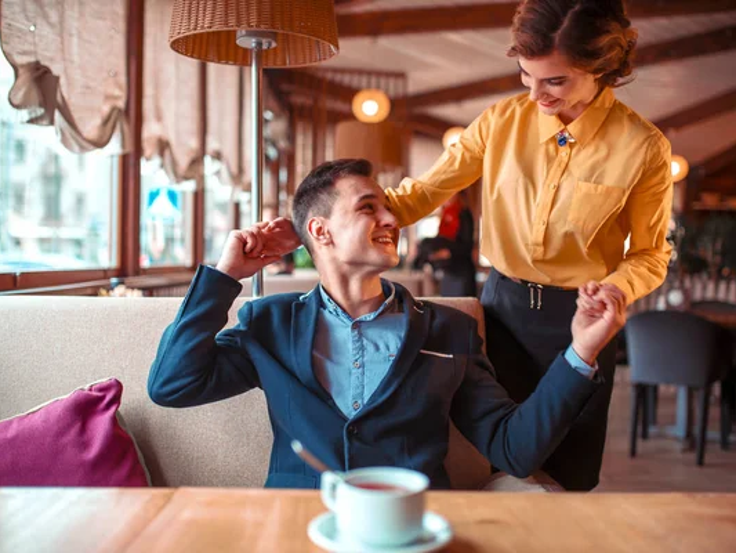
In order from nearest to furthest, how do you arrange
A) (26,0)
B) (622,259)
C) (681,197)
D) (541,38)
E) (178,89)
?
(541,38) < (622,259) < (26,0) < (178,89) < (681,197)

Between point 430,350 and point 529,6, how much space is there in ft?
2.52

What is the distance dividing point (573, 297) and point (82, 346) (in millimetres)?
1161

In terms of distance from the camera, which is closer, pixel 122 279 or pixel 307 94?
pixel 122 279

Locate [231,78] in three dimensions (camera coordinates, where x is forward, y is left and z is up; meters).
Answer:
(7.03, 1.18, 1.71)

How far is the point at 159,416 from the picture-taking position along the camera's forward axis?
1847 millimetres

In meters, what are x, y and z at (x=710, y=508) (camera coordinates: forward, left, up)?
(1.06, -0.44, -0.30)

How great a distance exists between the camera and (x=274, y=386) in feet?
5.41

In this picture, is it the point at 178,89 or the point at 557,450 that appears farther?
the point at 178,89

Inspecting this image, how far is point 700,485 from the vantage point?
3.97m

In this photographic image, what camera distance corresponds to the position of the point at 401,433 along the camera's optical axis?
1.60 meters

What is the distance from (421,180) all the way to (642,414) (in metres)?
3.54

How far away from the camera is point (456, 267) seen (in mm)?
6520

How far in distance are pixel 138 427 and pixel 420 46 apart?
7918 mm

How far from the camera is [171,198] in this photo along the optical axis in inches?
214

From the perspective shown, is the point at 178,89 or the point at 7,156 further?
the point at 178,89

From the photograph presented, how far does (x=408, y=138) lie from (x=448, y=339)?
10037 mm

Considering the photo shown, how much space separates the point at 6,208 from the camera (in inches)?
121

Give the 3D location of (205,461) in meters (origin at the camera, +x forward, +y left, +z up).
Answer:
(1.85, 0.37, -0.42)

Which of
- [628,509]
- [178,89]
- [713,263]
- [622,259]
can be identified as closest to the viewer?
[628,509]

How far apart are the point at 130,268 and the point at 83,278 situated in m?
0.78

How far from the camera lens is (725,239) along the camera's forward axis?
249 inches

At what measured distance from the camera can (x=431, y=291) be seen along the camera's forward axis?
7.34 metres
